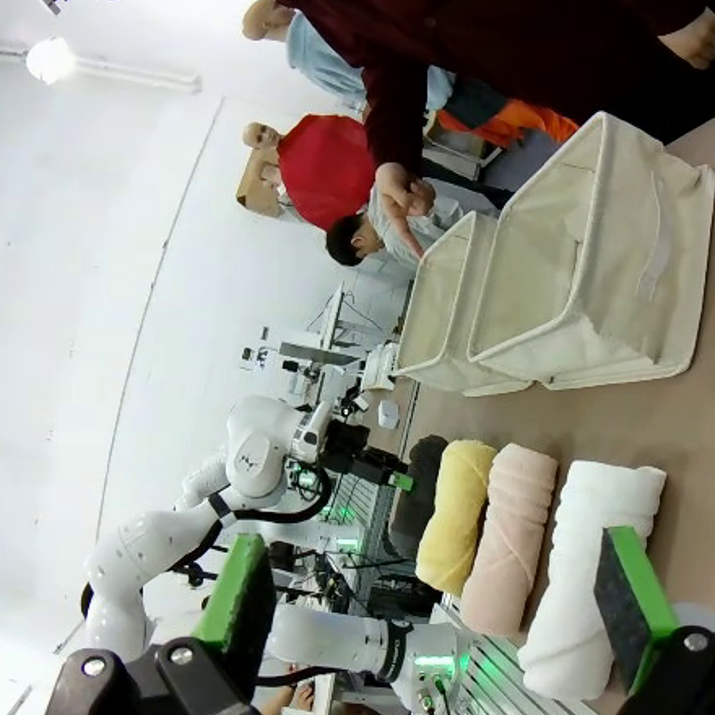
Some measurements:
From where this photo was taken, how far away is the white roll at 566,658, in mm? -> The depth is 455 mm.
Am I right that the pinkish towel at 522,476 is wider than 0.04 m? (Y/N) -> Y
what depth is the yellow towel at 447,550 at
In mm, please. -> Its depth is about 795 mm.
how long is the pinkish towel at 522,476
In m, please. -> About 0.214 m, I think.
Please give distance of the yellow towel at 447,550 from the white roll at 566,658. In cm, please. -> Estimated: 35.4 cm.
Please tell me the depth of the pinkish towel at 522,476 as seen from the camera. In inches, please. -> The pinkish towel at 522,476 sits about 25.3 in away.
